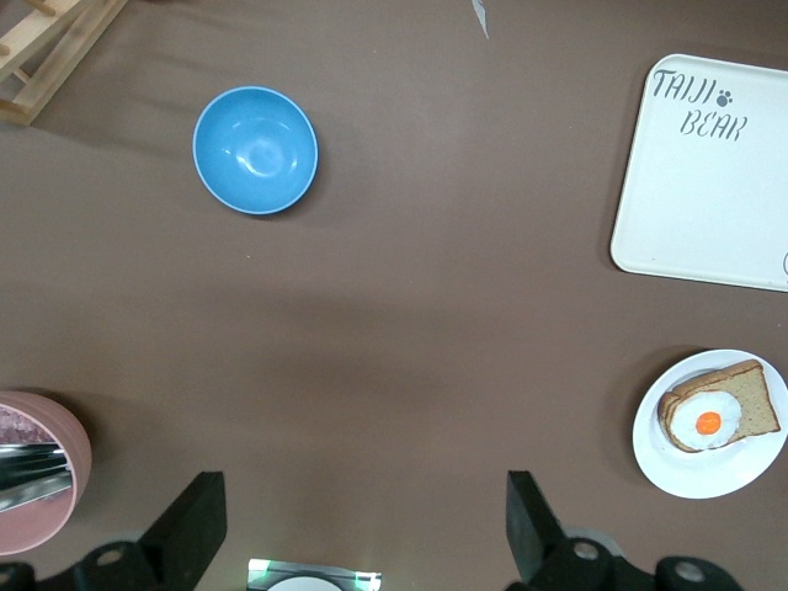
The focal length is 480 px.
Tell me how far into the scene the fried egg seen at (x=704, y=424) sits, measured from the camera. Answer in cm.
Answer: Somewhere near 62.9 centimeters.
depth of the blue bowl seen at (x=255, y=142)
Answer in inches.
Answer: I'd say 21.6 inches.
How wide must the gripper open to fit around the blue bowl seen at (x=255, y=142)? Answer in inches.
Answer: Looks like 5.3 inches.
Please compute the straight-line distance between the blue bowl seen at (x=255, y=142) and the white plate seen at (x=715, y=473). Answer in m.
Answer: ~0.759 meters
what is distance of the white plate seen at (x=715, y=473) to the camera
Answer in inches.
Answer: It's 26.4 inches away.
